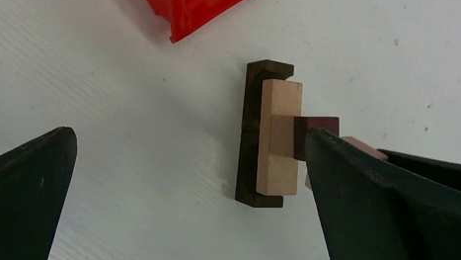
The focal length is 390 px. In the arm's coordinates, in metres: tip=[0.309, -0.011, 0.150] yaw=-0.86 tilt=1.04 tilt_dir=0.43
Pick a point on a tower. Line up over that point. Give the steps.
Tower: pixel (271, 133)
Going straight down, the gripper lands at: (106, 149)
Gap right in the image ≈ 0.118 m
Gap up in the image ≈ 0.012 m
Image right, in the arm's axes = (cos(yaw), sin(yaw)) = (cos(-0.86), sin(-0.86)) = (0.652, -0.758)
Image up, in the arm's axes = (-sin(yaw), cos(yaw)) = (0.758, 0.652)
Move = gap right * image right + gap up * image up = 0.118 * (0.652, -0.758) + 0.012 * (0.758, 0.652) = (0.086, -0.082) m
Goal = tip + move = (0.309, -0.011) + (0.086, -0.082) = (0.395, -0.093) m
Distance to move = sqrt(0.086^2 + (-0.082)^2) = 0.119 m
Lined up already (within 0.02 m)? 0.119 >= 0.02, so no
